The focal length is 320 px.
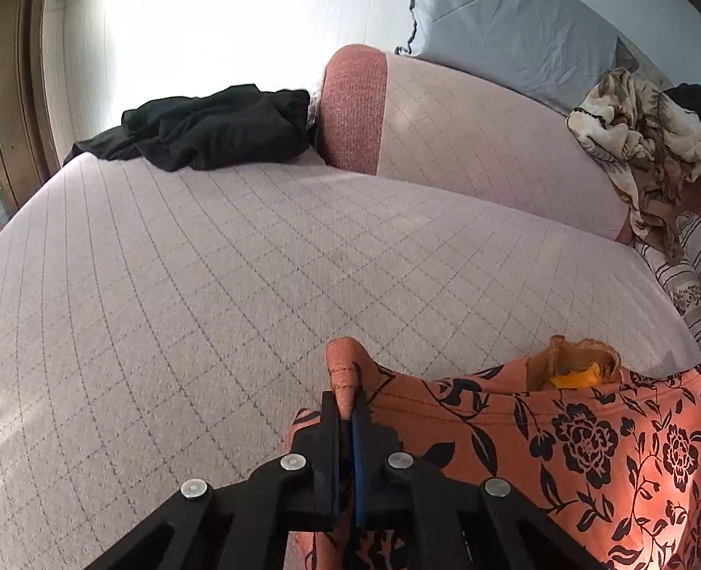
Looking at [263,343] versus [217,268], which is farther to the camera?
[217,268]

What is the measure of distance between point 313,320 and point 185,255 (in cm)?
14.2

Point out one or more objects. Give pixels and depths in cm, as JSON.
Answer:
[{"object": "pink quilted sofa seat", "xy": [186, 283], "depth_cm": 24.4}, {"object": "black garment", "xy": [207, 124], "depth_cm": 37.2}]

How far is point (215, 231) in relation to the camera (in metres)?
0.301

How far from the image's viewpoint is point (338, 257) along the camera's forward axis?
11.82 inches

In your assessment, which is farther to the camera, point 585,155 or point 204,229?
point 585,155

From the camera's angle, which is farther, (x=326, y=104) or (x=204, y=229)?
(x=326, y=104)

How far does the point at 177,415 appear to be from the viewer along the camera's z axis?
164 mm

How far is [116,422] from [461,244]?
38.3 centimetres

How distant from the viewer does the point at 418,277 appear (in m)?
0.301

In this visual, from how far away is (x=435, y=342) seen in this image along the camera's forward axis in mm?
245

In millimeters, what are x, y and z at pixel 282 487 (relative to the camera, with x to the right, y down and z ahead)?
(-17, 50, 65)

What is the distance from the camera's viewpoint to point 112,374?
0.171 metres

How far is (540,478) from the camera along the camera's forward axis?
0.454 feet

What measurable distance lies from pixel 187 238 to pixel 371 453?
0.283 metres

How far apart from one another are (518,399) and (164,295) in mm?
283

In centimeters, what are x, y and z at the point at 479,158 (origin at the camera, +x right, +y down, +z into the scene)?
(22.7, -22.7, 49.5)

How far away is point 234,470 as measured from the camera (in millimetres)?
148
